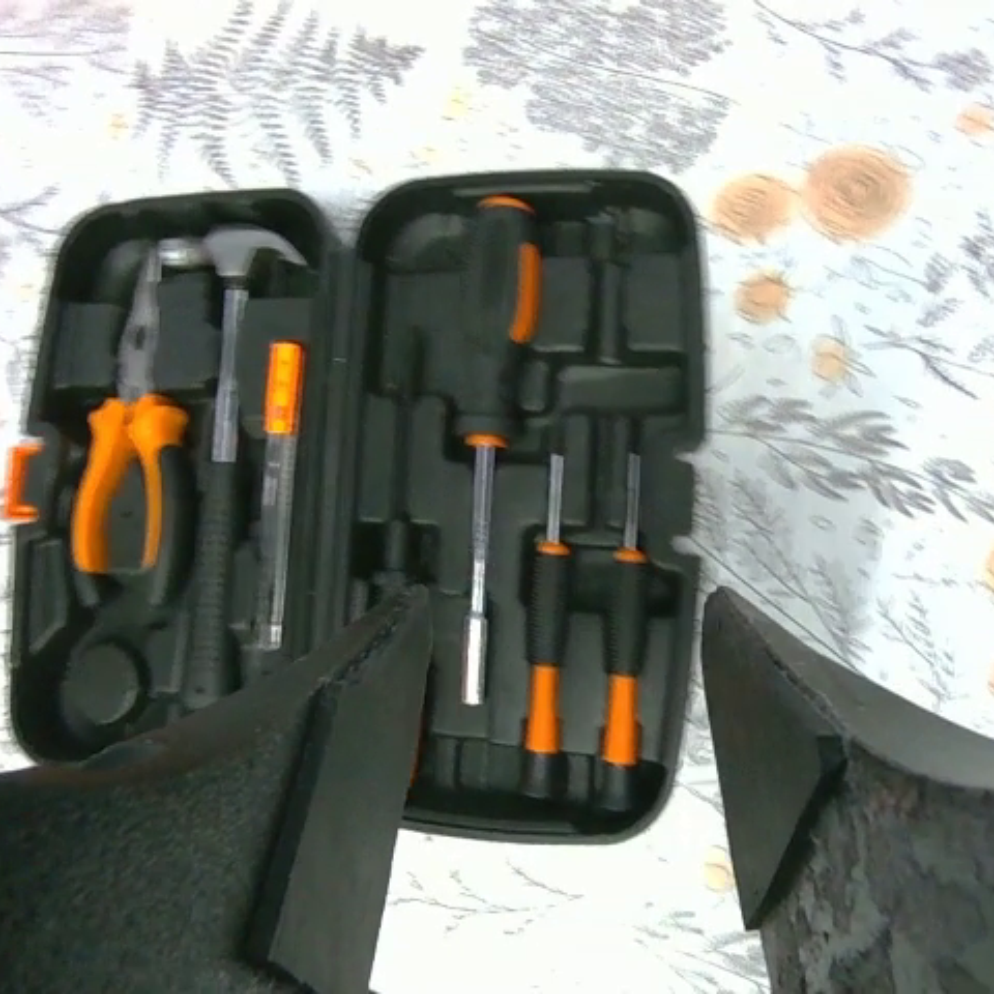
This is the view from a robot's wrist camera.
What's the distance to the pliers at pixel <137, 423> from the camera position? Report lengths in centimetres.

Somewhere near 35.3 centimetres.

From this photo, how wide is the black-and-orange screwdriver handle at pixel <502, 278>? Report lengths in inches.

I'd estimate 1.1 inches.

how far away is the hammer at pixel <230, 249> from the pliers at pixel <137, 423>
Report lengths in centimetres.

Around 8.7 centimetres.

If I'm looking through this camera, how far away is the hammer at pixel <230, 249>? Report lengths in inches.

Maybe 13.9 inches.

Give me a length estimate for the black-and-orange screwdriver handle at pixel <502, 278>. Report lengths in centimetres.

It comes to about 9.7 centimetres.

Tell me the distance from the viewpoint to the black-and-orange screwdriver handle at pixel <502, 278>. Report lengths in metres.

Around 0.311 metres.

